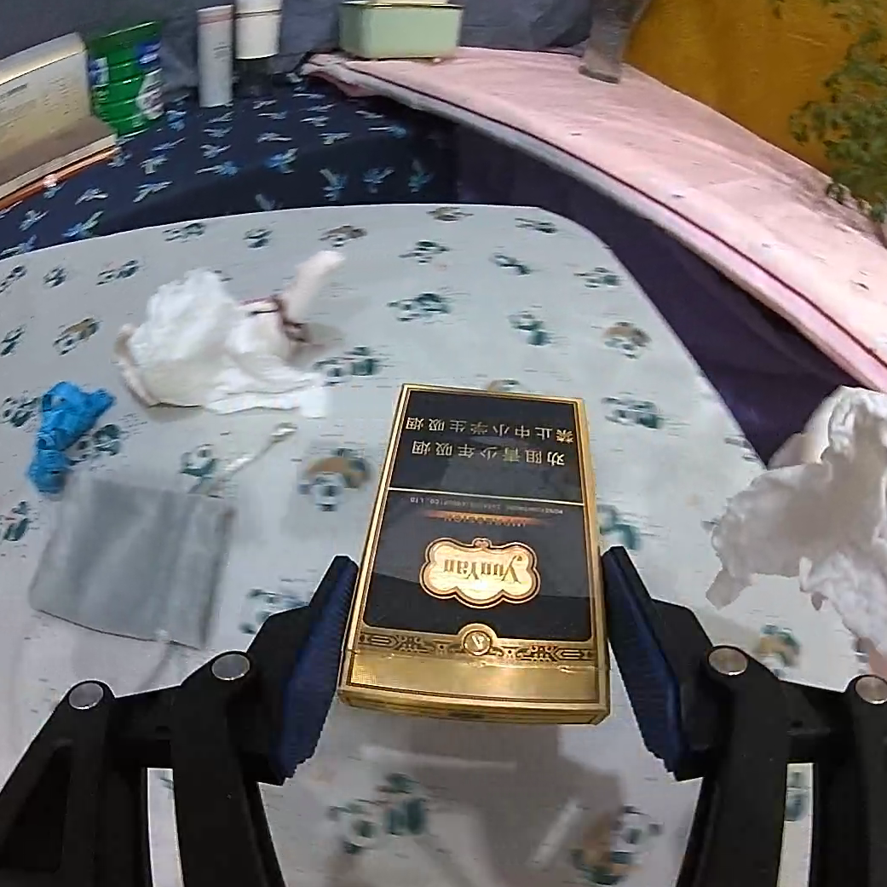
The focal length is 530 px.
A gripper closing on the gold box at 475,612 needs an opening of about 5 centimeters.
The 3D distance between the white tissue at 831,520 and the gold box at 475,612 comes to 9 centimeters.
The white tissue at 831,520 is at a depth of 10 centimeters.
